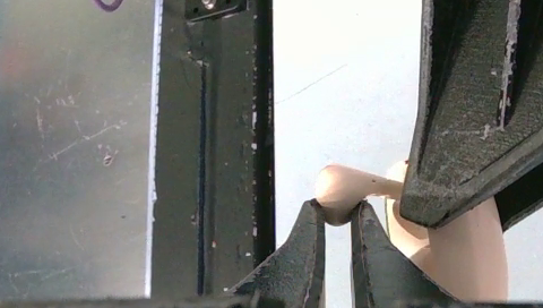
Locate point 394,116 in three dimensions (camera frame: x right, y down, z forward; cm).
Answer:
(9.8, -3.0, 37.8)

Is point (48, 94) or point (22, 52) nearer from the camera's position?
point (48, 94)

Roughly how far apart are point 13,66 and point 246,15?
366mm

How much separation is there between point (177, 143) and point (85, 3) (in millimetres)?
243

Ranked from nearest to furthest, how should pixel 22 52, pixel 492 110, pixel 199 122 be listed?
pixel 492 110 → pixel 199 122 → pixel 22 52

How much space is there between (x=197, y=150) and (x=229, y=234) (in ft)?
0.29

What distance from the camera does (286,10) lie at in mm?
452

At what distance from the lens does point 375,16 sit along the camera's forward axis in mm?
400

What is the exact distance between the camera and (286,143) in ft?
1.41

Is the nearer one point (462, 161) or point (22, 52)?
point (462, 161)

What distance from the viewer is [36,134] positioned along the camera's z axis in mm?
625

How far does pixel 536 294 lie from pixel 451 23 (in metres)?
0.26

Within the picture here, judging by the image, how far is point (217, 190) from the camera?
18.19 inches

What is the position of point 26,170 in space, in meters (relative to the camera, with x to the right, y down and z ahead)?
(-0.287, 0.020, 0.625)

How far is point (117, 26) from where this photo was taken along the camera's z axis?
57.5 centimetres

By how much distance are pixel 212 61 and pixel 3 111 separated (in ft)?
1.10

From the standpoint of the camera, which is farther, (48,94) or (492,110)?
(48,94)

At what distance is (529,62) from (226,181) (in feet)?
1.22

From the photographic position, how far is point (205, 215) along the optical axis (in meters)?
0.46

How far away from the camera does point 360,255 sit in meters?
0.10

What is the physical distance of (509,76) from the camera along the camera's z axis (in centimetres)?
10.2

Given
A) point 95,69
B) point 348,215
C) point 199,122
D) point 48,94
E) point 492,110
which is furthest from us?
point 48,94

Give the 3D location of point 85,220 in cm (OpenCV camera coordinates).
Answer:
(-19.6, 7.1, 55.5)
